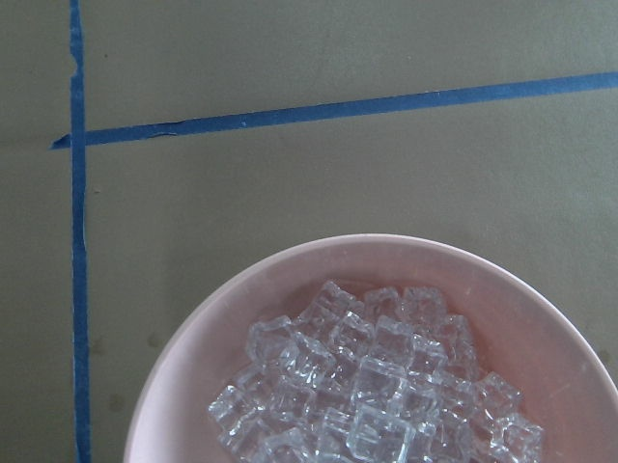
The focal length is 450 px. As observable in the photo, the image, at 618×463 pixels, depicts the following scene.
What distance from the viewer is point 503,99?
28.9 cm

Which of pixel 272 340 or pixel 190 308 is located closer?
pixel 272 340

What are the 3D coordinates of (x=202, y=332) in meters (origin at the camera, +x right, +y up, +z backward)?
(-0.048, -0.045, -0.198)

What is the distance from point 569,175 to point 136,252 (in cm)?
28.2

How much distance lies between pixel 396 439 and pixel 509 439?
0.196 ft

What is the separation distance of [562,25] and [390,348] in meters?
0.240

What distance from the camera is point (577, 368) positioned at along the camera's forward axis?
182mm

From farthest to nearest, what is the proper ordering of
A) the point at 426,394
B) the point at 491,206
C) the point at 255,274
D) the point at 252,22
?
the point at 252,22 > the point at 491,206 > the point at 426,394 > the point at 255,274

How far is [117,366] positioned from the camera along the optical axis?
285 mm

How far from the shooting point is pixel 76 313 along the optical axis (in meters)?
0.291

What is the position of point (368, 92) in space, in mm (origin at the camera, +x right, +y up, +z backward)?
(39, 91, -295)

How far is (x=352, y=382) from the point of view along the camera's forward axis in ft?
0.751

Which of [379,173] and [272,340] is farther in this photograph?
[379,173]

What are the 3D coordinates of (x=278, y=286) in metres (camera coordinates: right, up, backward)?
(-0.015, -0.027, -0.215)

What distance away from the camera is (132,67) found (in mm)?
309

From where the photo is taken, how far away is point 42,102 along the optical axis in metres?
0.310

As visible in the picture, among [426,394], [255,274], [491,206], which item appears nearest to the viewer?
[255,274]

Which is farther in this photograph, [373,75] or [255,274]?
[373,75]

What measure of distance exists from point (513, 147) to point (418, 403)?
171 mm

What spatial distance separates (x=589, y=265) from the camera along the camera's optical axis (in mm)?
274

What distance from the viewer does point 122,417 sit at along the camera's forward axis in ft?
0.922

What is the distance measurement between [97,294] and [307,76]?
0.200 metres

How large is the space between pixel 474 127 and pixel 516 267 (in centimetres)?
9.3
